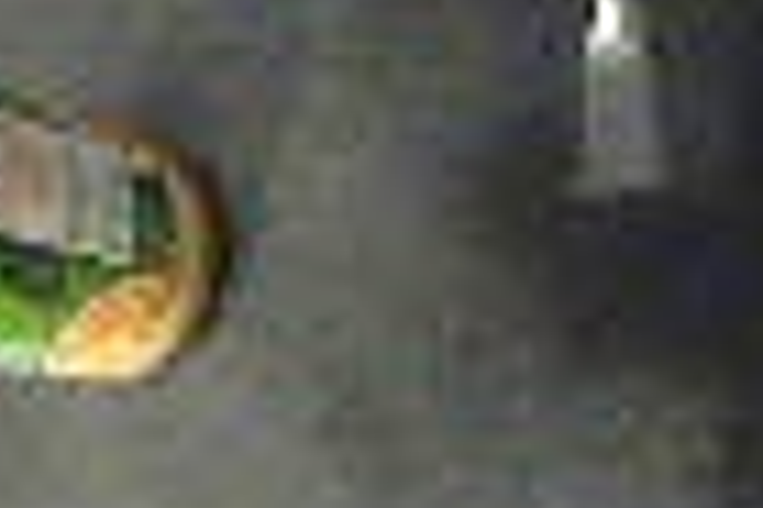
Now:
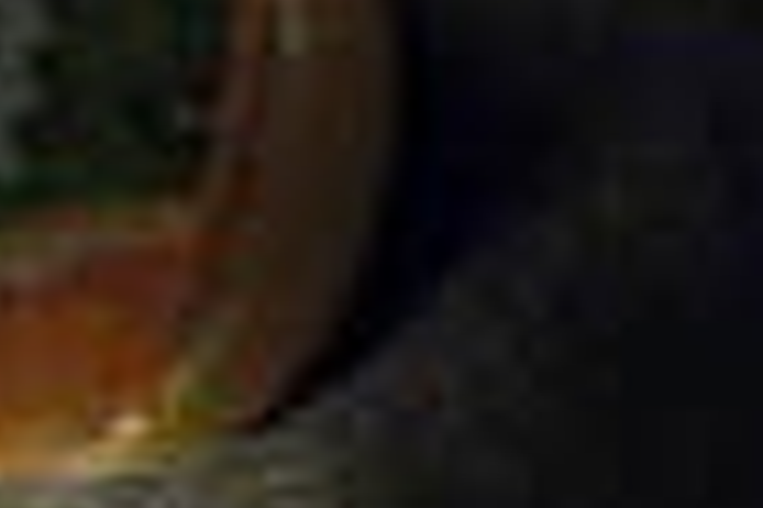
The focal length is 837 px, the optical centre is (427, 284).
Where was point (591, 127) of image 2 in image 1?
[242, 229]
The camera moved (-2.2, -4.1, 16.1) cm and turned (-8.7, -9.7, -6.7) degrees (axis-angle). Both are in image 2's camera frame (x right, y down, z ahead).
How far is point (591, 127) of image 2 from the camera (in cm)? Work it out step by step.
Match in image 1: (242, 229)
Lens distortion: small
Without the rotation = (242, 229) rotated by (8.7, 9.7, 6.7) degrees = (399, 89)
Disparity in x = 399 − 591 = -192 px
Pixels from centre = 399 − 427 = -28 px
Depth = (focal length × move right − pixels from centre × move ahead) ÷ disparity = (837 × (-2.2) − (-28) × 16.1) ÷ (-192) = (-1841.4 − (-450.8)) ÷ (-192) = -1390.6 ÷ (-192) = 7.2 cm
